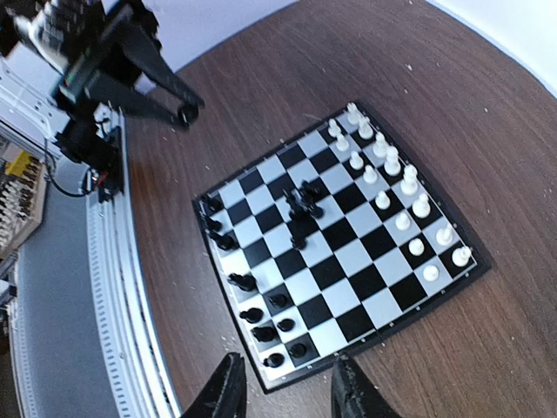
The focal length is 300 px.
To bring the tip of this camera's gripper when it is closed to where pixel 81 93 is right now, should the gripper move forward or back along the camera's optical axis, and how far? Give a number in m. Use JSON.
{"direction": "forward", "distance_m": 0.072}

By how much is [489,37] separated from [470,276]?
0.427m

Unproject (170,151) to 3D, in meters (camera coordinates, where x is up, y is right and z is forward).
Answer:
(0.099, -0.204, 0.504)

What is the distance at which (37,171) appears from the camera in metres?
0.646

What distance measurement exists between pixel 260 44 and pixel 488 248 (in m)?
0.541

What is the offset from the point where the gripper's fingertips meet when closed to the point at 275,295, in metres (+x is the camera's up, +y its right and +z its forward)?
(-0.043, -0.010, 0.222)

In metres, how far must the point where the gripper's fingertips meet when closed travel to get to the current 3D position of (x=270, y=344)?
0.234

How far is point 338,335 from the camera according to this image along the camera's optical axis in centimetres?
28.5

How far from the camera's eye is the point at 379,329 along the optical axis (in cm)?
27.3

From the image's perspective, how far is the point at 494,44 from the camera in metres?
0.367

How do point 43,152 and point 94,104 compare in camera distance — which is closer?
point 94,104

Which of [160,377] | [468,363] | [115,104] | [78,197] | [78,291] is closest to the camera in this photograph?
[115,104]

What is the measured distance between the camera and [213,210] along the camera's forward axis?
395 mm

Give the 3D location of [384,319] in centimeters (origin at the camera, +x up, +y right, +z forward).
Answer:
(-11.5, 10.4, 27.6)

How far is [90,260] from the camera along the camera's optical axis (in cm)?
47.3

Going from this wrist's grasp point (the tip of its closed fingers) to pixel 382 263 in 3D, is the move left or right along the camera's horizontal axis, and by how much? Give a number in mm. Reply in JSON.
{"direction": "right", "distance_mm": 104}

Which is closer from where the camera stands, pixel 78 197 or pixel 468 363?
pixel 468 363

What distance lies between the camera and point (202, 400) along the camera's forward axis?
0.063 meters

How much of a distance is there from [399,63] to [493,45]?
7.43 inches

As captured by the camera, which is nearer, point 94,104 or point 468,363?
point 94,104

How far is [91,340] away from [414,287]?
508 millimetres

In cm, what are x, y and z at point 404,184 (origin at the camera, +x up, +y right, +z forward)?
(2.5, 13.7, 31.4)

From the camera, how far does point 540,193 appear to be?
0.270 meters

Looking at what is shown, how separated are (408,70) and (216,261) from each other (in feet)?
1.318

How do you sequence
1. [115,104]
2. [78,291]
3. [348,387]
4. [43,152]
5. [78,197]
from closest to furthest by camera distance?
[348,387]
[115,104]
[78,291]
[78,197]
[43,152]

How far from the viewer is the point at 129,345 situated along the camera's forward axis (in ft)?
1.240

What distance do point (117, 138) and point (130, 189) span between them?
16.2 cm
